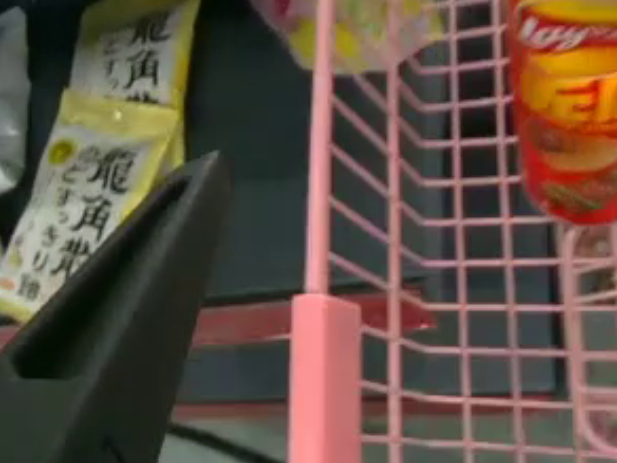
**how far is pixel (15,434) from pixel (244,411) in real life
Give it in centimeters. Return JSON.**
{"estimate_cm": 92.2}

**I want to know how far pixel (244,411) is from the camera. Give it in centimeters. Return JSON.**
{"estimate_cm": 96.9}

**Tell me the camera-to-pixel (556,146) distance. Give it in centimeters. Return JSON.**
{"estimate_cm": 23.2}

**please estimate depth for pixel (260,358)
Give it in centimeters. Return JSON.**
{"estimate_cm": 94.6}

